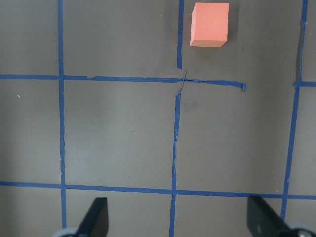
Q1. Operator question: how far should I jog the arm left/right and up/down to center on the orange block seen at <210, 24>? Use millimeters. Number only. Count right and down as positive.
A1. 76, -192

Q2. How far does the hand need to go straight ahead to be even with the orange block seen at <210, 24>? Use millimeters. Number only.
A2. 258

